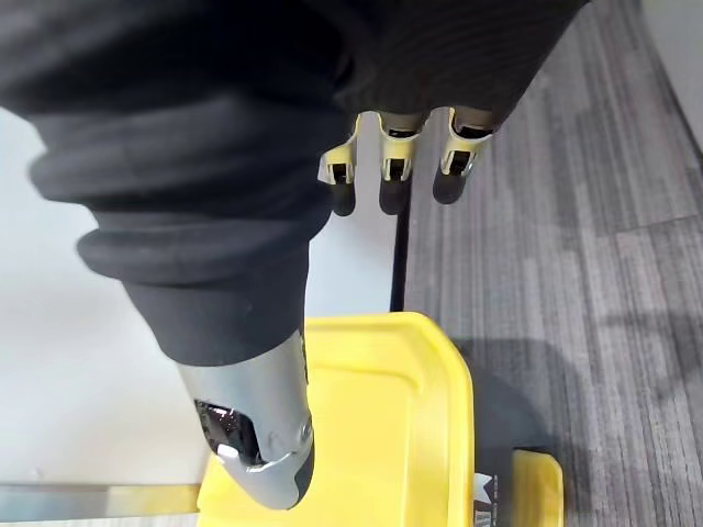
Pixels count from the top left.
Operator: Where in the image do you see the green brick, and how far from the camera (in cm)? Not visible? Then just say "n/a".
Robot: n/a
Operator: Is a yellow lid in the frame?
Robot: yes
Operator: Tell me how far it is between point 659,485 and point 513,56. (in cm)
Robot: 63.4 centimeters
Operator: How far apart, point to point, are point 651,179 and point 532,216? (in cm)
Robot: 19.5 centimeters
